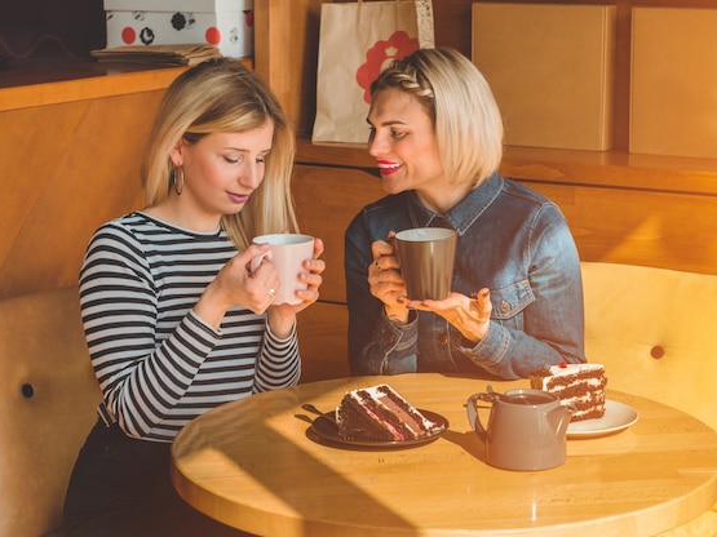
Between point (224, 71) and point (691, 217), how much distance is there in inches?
47.6

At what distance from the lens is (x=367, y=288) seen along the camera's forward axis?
2.22 meters

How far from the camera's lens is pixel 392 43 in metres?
3.09

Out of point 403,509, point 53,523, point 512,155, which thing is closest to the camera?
point 403,509

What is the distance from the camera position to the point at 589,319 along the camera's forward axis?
2244 millimetres

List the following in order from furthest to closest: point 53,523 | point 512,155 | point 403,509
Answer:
1. point 512,155
2. point 53,523
3. point 403,509

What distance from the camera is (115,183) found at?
2.70 m

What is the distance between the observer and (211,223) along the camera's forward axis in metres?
2.10

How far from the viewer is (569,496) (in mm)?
1467

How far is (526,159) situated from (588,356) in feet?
2.53

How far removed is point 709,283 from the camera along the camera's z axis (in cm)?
216

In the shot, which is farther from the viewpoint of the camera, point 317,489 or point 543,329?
point 543,329

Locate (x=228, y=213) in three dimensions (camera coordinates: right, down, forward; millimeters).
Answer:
(-223, -94, 2096)

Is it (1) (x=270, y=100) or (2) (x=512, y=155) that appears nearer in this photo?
(1) (x=270, y=100)

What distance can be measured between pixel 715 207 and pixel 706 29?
410 millimetres

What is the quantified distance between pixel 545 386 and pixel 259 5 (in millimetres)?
1678

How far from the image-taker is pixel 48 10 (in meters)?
3.73

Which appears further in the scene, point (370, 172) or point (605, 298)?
point (370, 172)

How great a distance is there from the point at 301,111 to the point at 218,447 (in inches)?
70.1

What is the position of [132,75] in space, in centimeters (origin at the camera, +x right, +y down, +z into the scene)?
(-50, -43, 271)

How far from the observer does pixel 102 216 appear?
2.67 metres

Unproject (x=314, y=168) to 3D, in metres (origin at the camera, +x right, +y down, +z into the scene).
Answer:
(-0.11, -0.26, 3.14)

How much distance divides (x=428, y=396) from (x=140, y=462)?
47 cm
